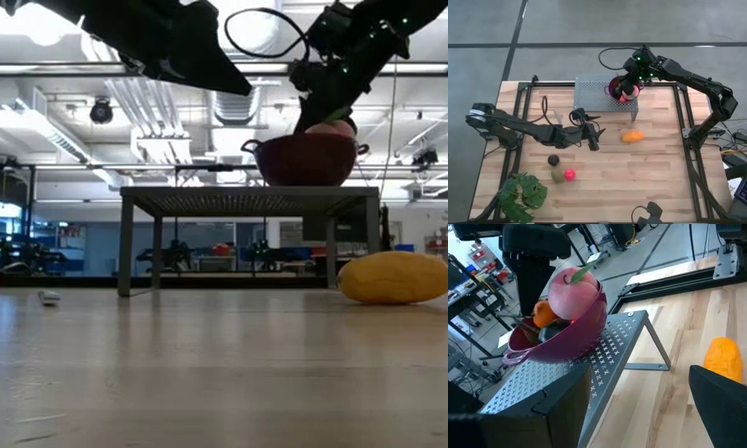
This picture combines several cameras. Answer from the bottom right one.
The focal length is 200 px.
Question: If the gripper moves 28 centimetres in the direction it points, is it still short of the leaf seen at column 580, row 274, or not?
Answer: No.

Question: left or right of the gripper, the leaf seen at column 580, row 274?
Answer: Left!

